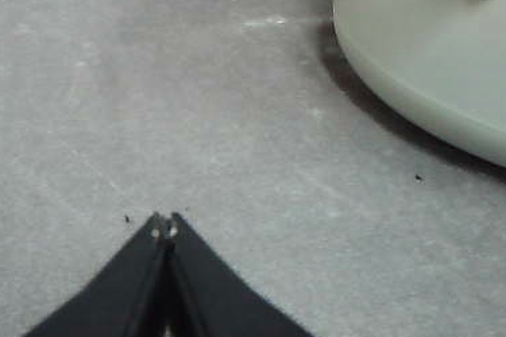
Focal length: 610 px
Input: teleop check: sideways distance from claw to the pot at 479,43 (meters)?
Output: Around 0.135 meters to the right.
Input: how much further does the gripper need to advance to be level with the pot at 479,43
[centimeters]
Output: That'd be 14.4 centimeters.
